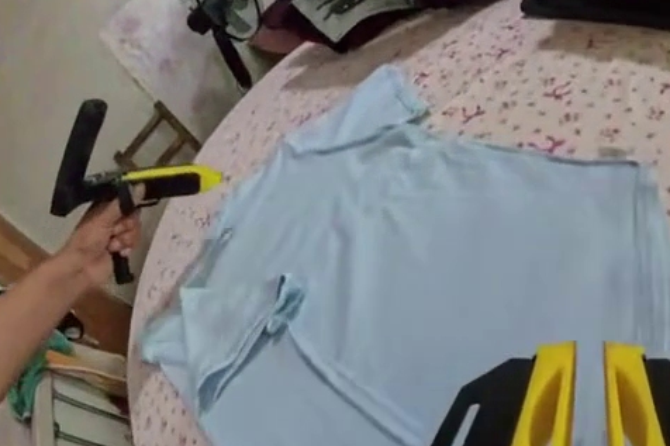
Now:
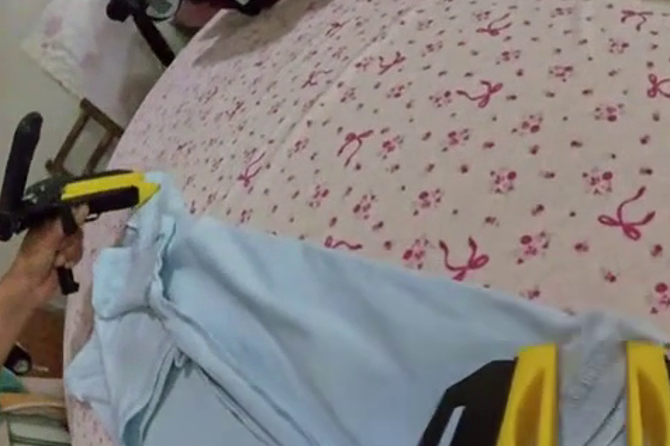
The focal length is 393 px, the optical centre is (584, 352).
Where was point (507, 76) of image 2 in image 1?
[568, 134]
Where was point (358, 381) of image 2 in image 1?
[435, 355]
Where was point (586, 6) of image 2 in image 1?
[632, 79]
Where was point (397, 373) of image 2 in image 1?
[468, 350]
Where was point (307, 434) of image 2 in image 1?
[386, 393]
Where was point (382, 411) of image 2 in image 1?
[452, 378]
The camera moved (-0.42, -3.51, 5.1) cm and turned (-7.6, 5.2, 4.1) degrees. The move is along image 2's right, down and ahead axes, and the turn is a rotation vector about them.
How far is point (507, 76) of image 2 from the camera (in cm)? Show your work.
In image 1: (568, 134)
Lens distortion: too large to triangulate
Depth ≈ 21.5 cm
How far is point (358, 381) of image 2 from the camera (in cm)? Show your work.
In image 1: (435, 355)
Lens distortion: too large to triangulate
Depth ≈ 17.1 cm
